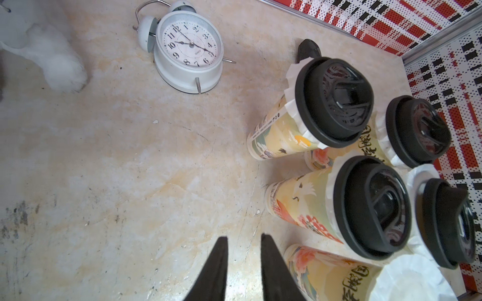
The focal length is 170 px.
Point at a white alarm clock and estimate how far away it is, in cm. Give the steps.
Pixel: (183, 39)
Edges: (154, 61), (211, 23)
Size in pixels = √((211 − 154)² + (61 − 23)²) = 69 px
True size ≈ 11.3 cm
Depth = focal length × true size ÷ size in pixels = 170 × 11.3 ÷ 69 = 27.8 cm
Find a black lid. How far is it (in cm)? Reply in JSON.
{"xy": [417, 130], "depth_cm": 19.3}
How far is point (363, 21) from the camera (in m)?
0.543
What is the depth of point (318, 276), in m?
0.217
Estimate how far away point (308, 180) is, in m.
0.207
